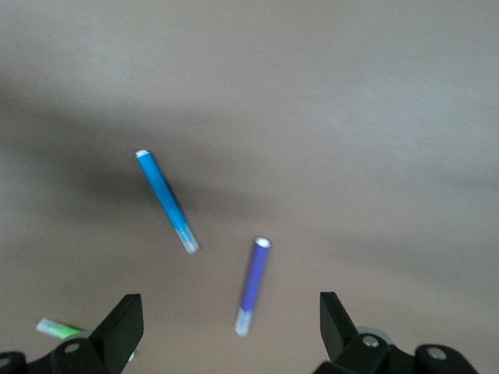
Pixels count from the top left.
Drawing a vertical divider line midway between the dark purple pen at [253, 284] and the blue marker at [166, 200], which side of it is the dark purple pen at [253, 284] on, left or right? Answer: right
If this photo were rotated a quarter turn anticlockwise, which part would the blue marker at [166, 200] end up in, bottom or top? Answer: bottom
